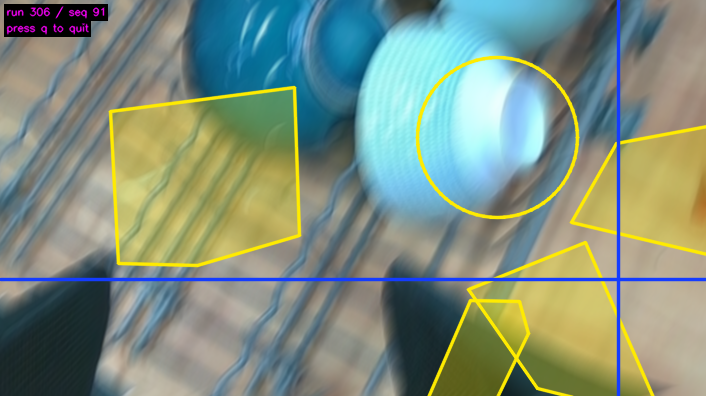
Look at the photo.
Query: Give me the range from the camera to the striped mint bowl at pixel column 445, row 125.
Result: The image puts the striped mint bowl at pixel column 445, row 125 at a depth of 29.1 cm.
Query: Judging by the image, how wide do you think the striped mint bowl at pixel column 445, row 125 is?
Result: The estimated width of the striped mint bowl at pixel column 445, row 125 is 9.6 cm.
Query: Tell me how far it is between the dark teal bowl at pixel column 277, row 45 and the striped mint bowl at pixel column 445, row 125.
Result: Going straight from the dark teal bowl at pixel column 277, row 45 to the striped mint bowl at pixel column 445, row 125 covers 8.9 cm.
